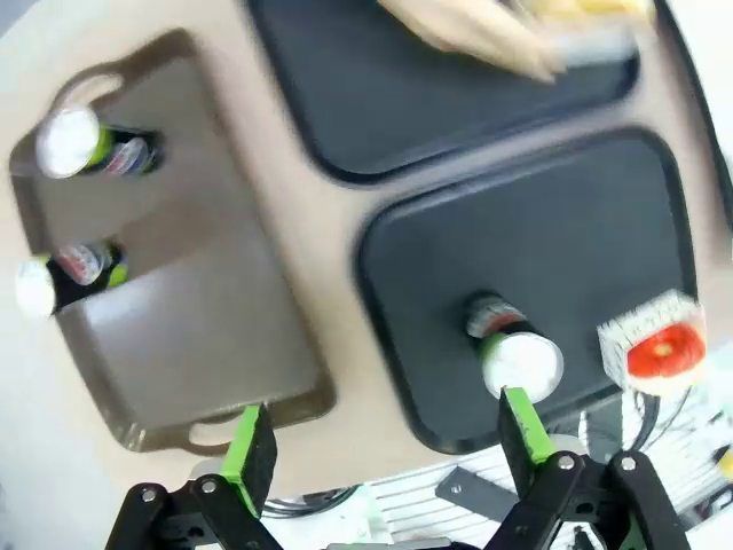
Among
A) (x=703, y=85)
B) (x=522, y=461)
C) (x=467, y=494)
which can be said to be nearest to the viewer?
(x=522, y=461)

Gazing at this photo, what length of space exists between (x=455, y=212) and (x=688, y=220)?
10.25 inches

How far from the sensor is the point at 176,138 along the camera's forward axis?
0.335 meters

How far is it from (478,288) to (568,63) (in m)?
0.231

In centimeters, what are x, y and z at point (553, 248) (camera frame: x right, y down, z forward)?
(16.7, -4.5, 36.0)

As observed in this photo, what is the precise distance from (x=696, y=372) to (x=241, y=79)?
49.5 cm

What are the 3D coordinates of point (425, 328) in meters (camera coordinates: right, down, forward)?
(0.047, 0.030, 0.383)

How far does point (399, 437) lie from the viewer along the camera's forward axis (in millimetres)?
419

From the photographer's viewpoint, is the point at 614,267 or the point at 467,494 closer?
the point at 614,267

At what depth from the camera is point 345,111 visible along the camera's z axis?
330 mm

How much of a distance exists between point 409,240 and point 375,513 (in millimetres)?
483

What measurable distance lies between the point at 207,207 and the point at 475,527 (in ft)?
2.160

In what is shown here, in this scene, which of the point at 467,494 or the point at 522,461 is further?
the point at 467,494

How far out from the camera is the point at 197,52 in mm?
313

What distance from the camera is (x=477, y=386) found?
0.400m

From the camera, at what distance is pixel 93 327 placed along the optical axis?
0.389m

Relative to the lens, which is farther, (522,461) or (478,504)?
(478,504)

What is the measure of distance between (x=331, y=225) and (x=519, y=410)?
272 millimetres

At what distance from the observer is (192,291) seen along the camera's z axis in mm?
375

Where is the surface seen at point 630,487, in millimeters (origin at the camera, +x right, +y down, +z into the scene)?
(62, 46, 80)

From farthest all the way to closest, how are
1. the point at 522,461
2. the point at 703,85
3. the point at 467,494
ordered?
the point at 467,494, the point at 703,85, the point at 522,461

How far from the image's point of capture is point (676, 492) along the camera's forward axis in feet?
2.105

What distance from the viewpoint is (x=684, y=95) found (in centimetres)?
31.1
